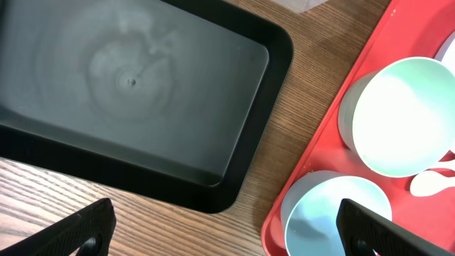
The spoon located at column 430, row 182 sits 32.4 cm from the gripper's fingertips.
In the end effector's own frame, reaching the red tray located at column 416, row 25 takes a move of 21.0 cm to the right, 6.3 cm up and 20.9 cm forward.
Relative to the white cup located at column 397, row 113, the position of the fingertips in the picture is lower.
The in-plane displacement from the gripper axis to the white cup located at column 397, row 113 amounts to 19.8 cm to the right and 2.9 cm down.
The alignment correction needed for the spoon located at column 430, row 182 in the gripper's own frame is 25.7 cm to the right and 11.6 cm down.
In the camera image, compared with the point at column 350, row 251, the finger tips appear higher.
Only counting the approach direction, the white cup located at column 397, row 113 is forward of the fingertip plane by 17.7 cm.
